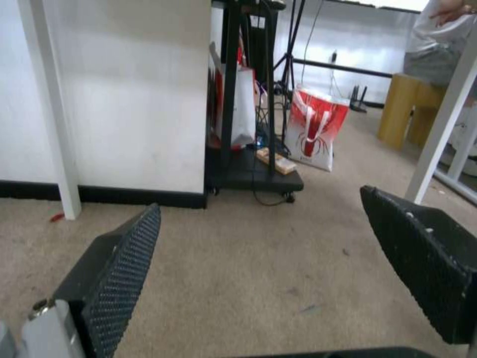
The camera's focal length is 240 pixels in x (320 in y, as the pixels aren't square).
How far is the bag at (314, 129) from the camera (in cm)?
125.4
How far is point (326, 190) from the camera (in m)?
1.190
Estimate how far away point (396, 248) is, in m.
0.095
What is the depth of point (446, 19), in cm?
151.9
